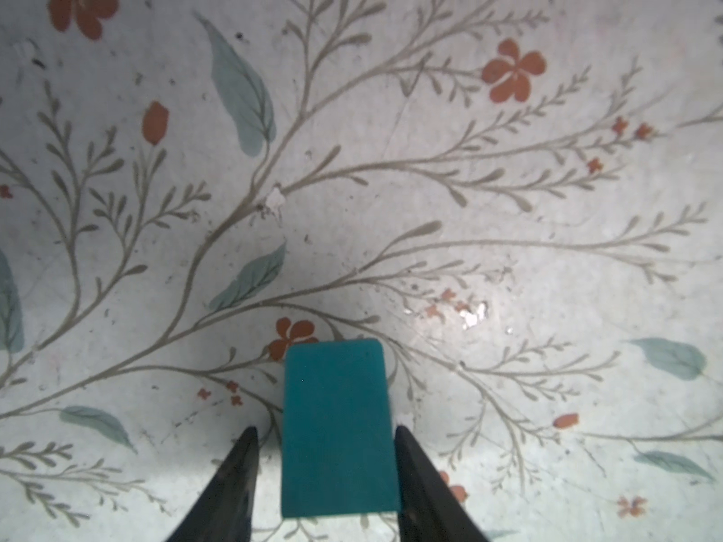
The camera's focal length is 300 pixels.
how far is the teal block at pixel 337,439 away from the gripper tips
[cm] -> 2.0cm
